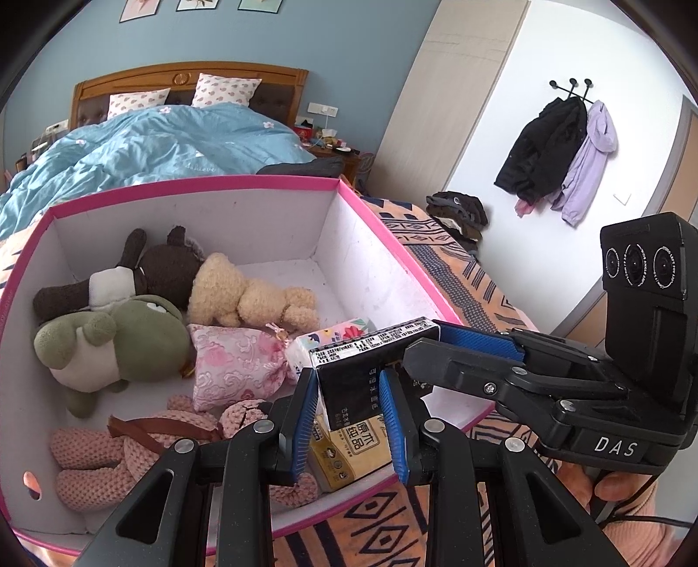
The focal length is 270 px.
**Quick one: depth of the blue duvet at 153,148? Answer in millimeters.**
607mm

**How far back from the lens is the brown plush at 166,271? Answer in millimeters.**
175mm

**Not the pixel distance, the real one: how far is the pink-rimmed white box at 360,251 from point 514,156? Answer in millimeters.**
1346mm

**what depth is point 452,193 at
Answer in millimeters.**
1393mm

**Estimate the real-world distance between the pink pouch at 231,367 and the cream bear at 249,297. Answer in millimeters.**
64mm

